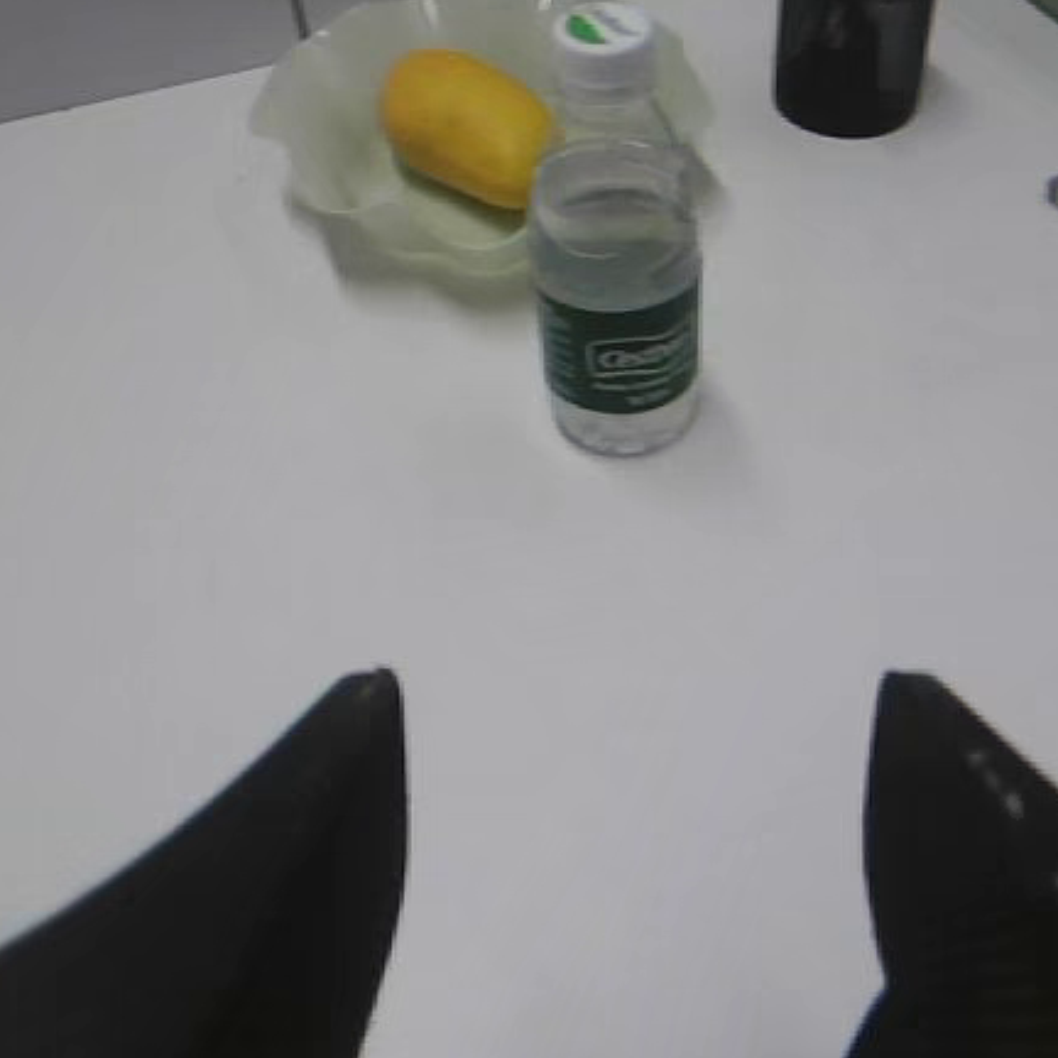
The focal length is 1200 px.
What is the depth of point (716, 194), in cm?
59.1
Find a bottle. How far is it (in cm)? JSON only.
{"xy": [613, 224], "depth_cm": 39.6}
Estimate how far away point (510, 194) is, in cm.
55.0
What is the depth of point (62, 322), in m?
0.534
